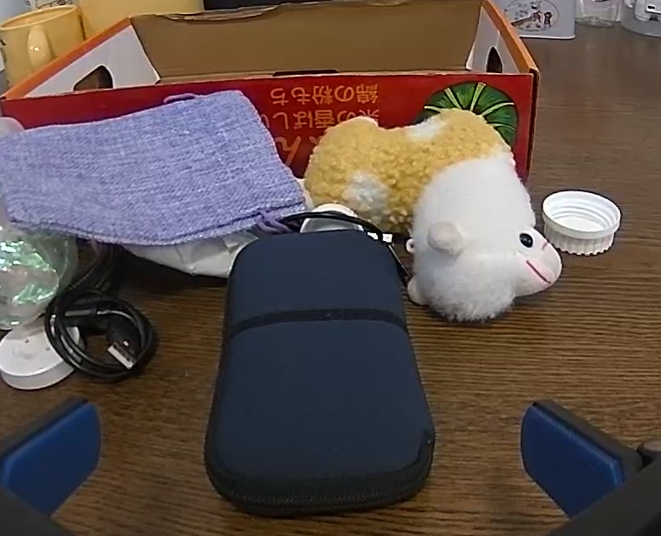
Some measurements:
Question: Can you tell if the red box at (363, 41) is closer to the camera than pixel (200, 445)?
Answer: No

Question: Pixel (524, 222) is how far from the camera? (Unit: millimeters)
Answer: 260 millimeters

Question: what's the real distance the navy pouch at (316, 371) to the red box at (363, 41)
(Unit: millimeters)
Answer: 403 millimeters

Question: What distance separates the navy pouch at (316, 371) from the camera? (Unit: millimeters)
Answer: 213 millimeters

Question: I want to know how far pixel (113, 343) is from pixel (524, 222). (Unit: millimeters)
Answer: 174 millimeters

